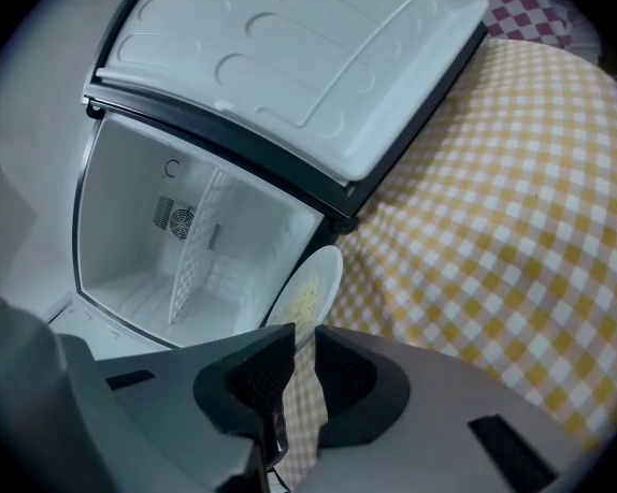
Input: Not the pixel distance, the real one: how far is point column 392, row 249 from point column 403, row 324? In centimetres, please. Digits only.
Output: 7.5
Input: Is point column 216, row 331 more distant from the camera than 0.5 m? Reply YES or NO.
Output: NO
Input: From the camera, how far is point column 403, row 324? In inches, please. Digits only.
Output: 4.5
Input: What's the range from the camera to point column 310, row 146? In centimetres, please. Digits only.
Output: 14.6
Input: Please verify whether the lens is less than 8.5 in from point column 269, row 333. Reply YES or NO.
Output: YES
